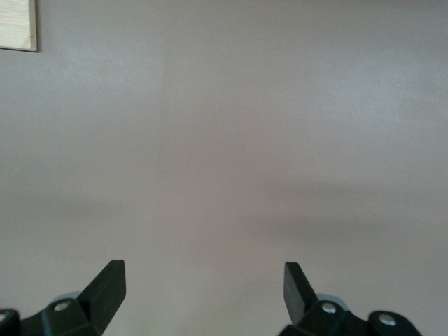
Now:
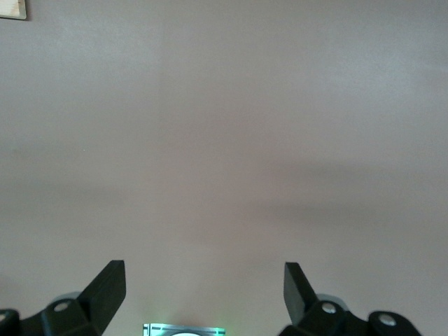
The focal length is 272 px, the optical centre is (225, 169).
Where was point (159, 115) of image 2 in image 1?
[159, 140]
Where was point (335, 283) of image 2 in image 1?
hidden
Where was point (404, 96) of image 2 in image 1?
[394, 123]
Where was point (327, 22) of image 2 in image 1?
[319, 55]
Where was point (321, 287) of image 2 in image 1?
hidden
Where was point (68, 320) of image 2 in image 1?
on the gripper
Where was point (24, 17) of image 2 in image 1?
[34, 49]
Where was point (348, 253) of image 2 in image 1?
[345, 276]
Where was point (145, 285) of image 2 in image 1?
[141, 310]
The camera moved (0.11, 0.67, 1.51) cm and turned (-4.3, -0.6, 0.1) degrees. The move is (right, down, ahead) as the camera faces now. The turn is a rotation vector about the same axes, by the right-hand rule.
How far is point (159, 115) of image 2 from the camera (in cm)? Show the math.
Match in image 1: (159, 140)
Lens distortion: small
With the camera's turn undone = (159, 140) rotated by (4.3, 0.6, -0.1) degrees = (161, 119)
Disparity in y = 119 - 115 = 4 px, too small to triangulate
Depth: about 51.0 cm
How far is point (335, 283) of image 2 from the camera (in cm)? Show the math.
Match in image 1: hidden, so can't triangulate
Depth: about 60.7 cm
